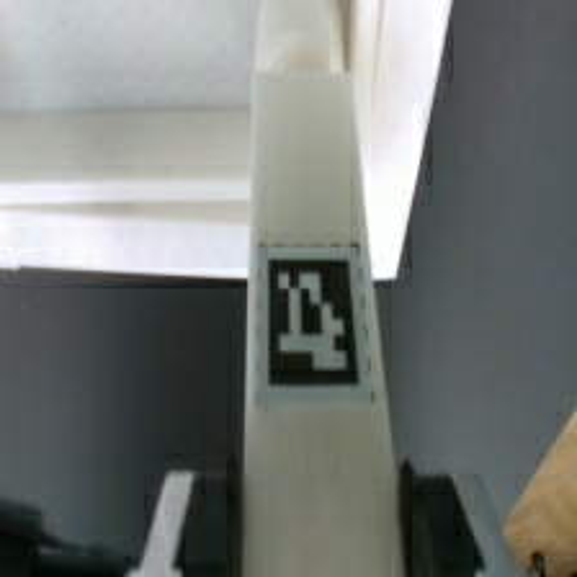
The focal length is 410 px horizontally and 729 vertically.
1. how far apart the spot at pixel column 153, row 464 and the spot at pixel column 52, row 336
(Unit: meters)
~0.108 metres
2. How far back from the lens is the spot at pixel column 153, row 464 in meters?
~0.337 metres
3. Measure the spot at pixel column 57, row 320 to the spot at pixel column 63, row 70, straight line. (Unit: meters)
~0.116 metres
4. Estimate depth: the spot at pixel column 47, row 114. (Unit: meters)
~0.176 metres
5. Range to the spot at pixel column 57, row 320 in meters?
~0.252 metres
6. What's the depth of the spot at pixel column 52, row 336 in this frame in meters?
~0.260 metres
7. Tell me: the spot at pixel column 302, row 114 or the spot at pixel column 63, row 70, which is nearer the camera?
The spot at pixel column 302, row 114
